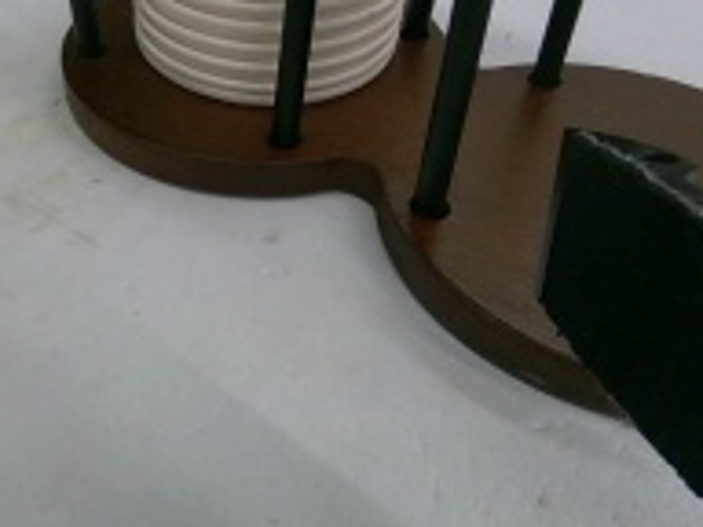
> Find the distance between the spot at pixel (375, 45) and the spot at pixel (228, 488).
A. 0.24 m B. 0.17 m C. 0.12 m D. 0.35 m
C.
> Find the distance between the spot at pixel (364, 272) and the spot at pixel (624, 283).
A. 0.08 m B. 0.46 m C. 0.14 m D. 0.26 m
A.
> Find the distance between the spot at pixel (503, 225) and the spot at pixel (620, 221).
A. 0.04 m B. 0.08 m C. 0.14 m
B.
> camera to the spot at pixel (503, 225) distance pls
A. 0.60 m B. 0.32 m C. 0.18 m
C.
